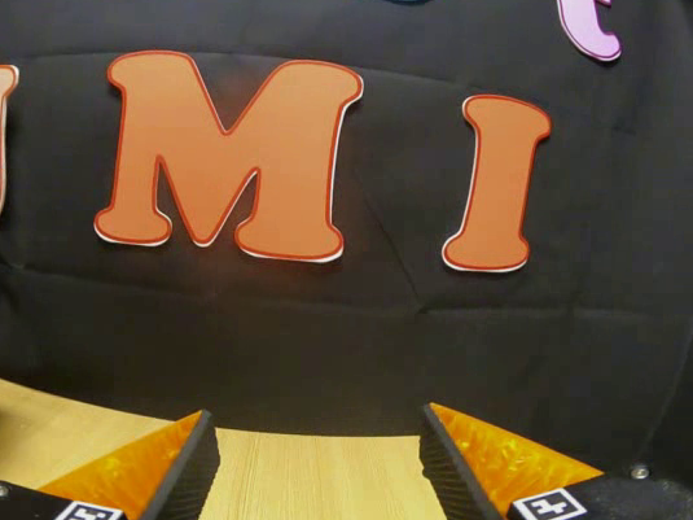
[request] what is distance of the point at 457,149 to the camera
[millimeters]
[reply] 568 millimeters
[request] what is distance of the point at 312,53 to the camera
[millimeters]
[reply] 510 millimeters
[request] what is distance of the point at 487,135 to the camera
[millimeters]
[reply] 570 millimeters
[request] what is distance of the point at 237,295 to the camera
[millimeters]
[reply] 569 millimeters
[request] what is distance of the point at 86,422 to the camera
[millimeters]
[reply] 559 millimeters
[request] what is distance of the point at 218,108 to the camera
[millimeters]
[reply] 505 millimeters
